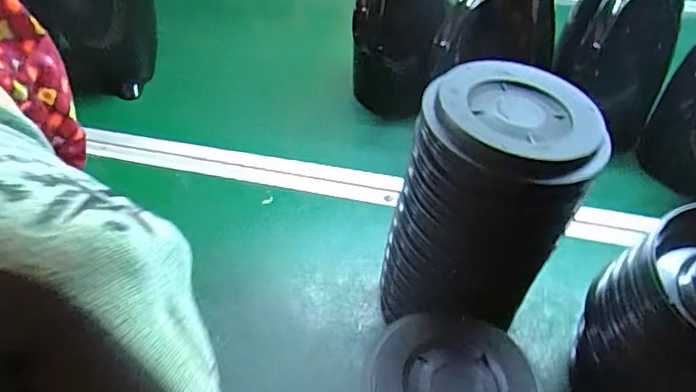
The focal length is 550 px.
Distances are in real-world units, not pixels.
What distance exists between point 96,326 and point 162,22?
1122 millimetres

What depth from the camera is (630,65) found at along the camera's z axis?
0.623 m

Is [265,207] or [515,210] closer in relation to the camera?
[515,210]

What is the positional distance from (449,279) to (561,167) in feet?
0.396

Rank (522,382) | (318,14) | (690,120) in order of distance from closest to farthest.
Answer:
(522,382) → (690,120) → (318,14)

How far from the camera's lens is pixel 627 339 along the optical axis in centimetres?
39.3

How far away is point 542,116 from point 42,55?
0.946ft

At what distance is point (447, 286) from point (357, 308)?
0.126 m

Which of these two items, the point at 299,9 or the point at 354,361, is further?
the point at 299,9

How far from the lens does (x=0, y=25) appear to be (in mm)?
216

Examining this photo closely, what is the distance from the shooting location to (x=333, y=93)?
1179 millimetres

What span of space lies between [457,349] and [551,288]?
18.5 centimetres

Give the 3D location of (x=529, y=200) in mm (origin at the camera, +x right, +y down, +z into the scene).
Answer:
(113, 3, 339)

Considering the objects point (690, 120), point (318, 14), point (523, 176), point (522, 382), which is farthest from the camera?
point (318, 14)

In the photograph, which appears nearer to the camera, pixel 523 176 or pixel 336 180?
pixel 523 176

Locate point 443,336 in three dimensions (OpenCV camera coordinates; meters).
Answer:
(0.069, 0.101, 0.394)

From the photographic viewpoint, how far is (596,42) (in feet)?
1.808

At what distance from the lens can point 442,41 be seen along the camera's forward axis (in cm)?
56.3

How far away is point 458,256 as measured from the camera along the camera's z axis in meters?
0.386

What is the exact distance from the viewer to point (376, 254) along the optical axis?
546mm

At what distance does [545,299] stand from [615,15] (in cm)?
29.2

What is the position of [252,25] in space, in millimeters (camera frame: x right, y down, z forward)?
(-199, -356, 1141)

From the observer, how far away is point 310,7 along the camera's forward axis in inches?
42.07
